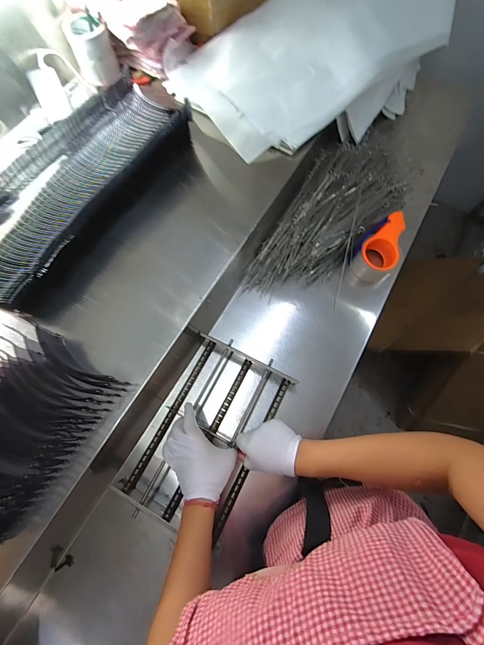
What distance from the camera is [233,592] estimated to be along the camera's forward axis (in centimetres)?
25.2

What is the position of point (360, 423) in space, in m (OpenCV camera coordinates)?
(0.544, 0.463, 1.273)

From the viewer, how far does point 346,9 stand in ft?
2.121

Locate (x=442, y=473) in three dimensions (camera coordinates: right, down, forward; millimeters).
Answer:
(240, 180, 331)

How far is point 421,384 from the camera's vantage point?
1.113m

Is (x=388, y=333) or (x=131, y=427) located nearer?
(x=131, y=427)

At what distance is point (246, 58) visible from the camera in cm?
64.0

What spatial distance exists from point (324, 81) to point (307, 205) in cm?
25.5

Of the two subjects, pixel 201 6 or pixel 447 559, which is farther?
pixel 201 6

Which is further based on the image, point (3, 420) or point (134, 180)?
point (134, 180)

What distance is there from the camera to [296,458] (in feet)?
1.397

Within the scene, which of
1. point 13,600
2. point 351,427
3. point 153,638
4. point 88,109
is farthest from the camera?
point 351,427

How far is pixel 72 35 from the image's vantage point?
617mm

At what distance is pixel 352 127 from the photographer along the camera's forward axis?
26.93 inches

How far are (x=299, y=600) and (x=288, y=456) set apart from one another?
22.0 centimetres

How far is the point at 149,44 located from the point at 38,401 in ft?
2.534

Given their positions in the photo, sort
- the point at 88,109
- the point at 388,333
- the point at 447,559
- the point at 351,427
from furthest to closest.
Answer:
the point at 351,427 → the point at 388,333 → the point at 88,109 → the point at 447,559

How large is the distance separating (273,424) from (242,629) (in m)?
0.263

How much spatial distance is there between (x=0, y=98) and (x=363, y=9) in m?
0.850

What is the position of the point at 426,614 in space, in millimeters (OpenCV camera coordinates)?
(116, 184, 174)

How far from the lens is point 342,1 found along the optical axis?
0.657 metres

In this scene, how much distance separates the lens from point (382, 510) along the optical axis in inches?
14.78

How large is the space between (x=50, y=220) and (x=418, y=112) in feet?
3.369
